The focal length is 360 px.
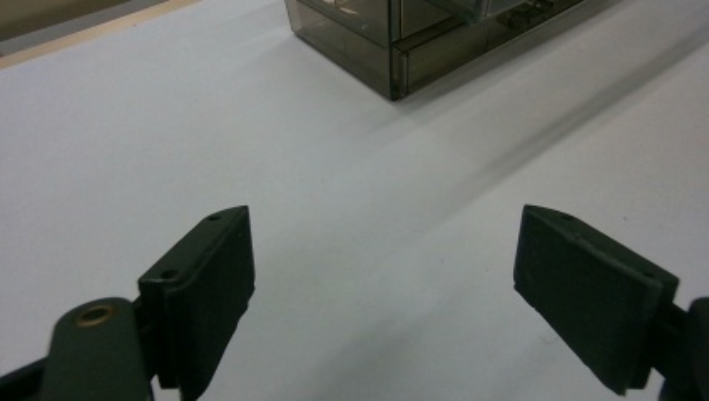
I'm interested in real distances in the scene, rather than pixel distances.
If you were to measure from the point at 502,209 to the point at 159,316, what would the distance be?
6.06 inches

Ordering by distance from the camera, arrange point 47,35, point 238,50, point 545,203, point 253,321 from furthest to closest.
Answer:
point 47,35 > point 238,50 > point 545,203 > point 253,321

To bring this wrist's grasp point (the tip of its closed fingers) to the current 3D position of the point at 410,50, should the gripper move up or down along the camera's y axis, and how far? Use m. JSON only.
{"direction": "up", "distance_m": 0.096}

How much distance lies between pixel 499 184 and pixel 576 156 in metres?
0.047

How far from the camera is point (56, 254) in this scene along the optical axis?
184 millimetres

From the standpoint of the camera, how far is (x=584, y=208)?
170 mm

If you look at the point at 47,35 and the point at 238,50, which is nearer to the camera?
the point at 238,50

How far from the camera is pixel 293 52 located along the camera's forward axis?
28.9 centimetres

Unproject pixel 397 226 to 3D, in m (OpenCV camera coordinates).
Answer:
(0.020, 0.012, 0.175)

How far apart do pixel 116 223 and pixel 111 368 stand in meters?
0.172

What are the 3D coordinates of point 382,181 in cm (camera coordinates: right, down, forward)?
(1.5, -1.0, 19.4)

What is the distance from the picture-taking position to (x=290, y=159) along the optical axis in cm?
21.2

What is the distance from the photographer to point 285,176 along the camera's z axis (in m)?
0.204

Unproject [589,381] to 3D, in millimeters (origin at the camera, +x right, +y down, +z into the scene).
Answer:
(82, 63, 126)

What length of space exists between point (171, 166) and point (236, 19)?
192mm

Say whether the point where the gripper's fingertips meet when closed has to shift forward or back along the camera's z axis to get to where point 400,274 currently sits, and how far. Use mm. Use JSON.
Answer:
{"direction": "forward", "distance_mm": 45}

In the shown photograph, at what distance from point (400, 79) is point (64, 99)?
258mm

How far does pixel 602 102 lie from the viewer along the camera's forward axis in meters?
0.215

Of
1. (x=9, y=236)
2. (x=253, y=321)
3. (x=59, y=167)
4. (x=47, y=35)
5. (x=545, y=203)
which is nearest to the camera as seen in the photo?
(x=253, y=321)

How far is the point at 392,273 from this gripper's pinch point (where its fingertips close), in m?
0.053

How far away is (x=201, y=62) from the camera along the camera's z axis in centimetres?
29.4

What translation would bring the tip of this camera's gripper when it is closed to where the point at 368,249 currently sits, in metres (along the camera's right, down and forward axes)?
(-0.003, 0.015, 0.055)

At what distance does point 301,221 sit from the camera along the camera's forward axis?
183 mm

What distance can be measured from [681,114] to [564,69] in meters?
0.070

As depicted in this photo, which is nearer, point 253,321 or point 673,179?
point 253,321

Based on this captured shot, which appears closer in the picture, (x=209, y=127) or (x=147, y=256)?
(x=147, y=256)

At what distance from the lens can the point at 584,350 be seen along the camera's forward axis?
7.3 centimetres
